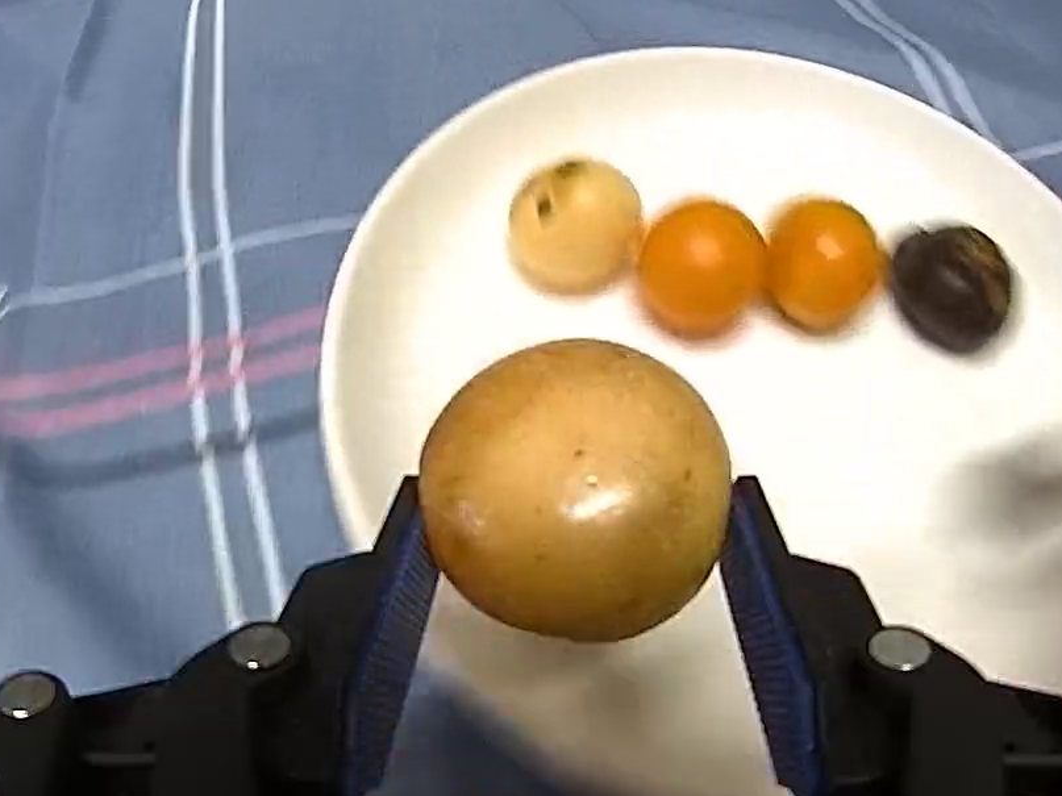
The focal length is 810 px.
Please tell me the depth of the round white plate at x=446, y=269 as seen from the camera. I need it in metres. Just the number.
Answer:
0.233
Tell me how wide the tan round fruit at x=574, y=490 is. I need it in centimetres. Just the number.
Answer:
4.4
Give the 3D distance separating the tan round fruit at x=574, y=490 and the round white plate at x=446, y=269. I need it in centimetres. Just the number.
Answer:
13.9
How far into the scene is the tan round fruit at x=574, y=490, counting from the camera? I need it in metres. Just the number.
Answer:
0.104
